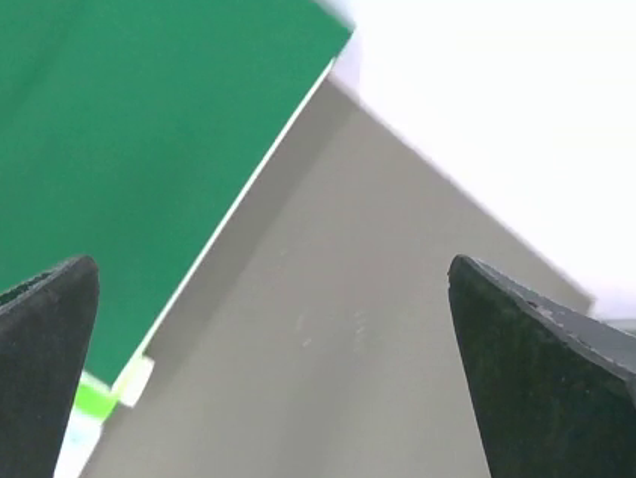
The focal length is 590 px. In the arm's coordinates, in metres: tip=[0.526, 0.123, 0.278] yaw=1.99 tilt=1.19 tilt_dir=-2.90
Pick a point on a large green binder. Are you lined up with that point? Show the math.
Large green binder: pixel (56, 70)
Where the gripper would land if lowered straight down: (123, 316)
Offset right in the image ~ -0.050 m
Offset up in the image ~ 0.136 m
Image right, in the arm's axes = (cos(yaw), sin(yaw)) = (cos(1.99), sin(1.99)) = (-0.407, 0.913)
Image up, in the arm's axes = (-sin(yaw), cos(yaw)) = (-0.913, -0.407)
Move = offset right * image right + offset up * image up = -0.050 * (-0.407, 0.913) + 0.136 * (-0.913, -0.407) = (-0.104, -0.101) m
Goal = tip + move = (0.526, 0.123) + (-0.104, -0.101) = (0.422, 0.022) m
Length of the move = sqrt((-0.104)**2 + (-0.101)**2) = 0.145 m
Lined up (within 0.02 m)? 0.145 >= 0.02, so no
